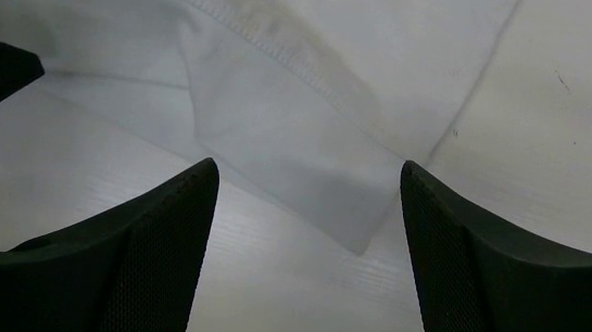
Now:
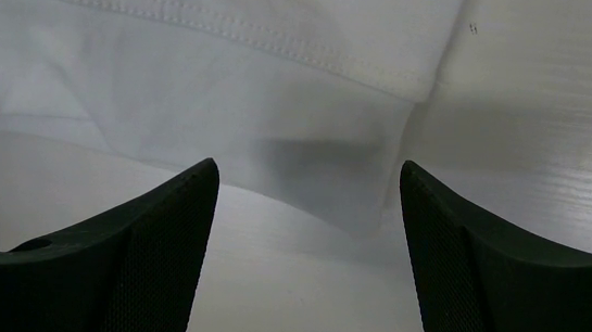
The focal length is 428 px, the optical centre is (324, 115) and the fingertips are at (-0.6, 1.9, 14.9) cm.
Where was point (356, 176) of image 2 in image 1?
[360, 208]
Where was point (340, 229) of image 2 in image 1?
[339, 246]
